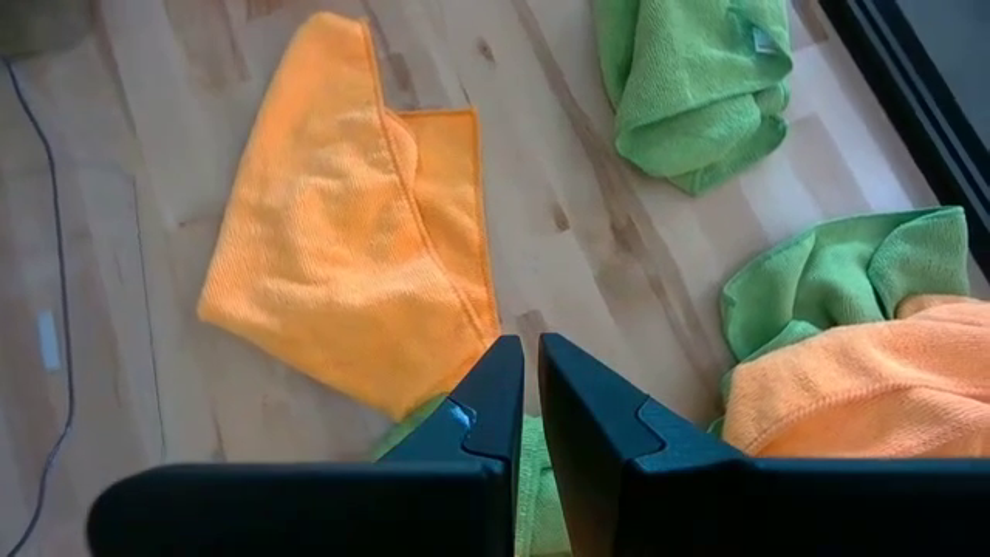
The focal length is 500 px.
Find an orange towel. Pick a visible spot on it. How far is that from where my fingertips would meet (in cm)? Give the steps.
Where the fingertips would meet: at (540, 361), depth ≈ 10.9 cm
Orange towel: at (348, 283), depth ≈ 31.1 cm
Forward = object depth − fingertip depth = 31.1 − 10.9 = 20.2 cm
Right of the fingertips ≈ -9.9 cm
Down from the fingertips ≈ -1.4 cm
Total distance = √(forward² + right² + down²) = √(20.2² + (-9.9)² + (-1.4)²) = 22.5 cm
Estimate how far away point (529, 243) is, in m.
0.352
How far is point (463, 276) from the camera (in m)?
0.339
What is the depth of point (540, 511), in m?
0.271
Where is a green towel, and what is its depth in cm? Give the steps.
Pixel: (696, 54)
Opposite edges: (608, 97), (788, 97)
Size in pixels = 788 − 608 = 180 px
Actual size ≈ 13.0 cm
Distance from the camera = focal length × actual size / size in pixels = 500 × 13.0 / 180 = 36.1 cm
